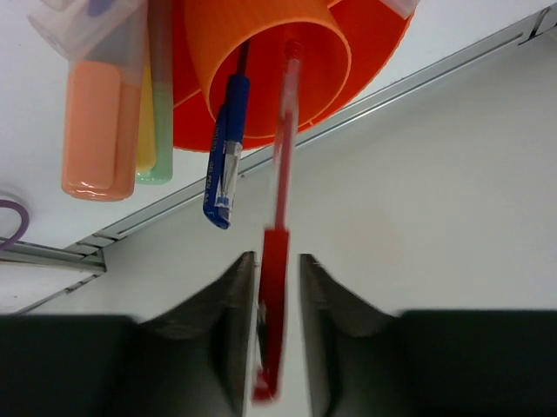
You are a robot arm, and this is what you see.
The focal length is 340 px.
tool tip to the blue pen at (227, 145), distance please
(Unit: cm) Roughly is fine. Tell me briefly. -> 5 centimetres from the fingertips.
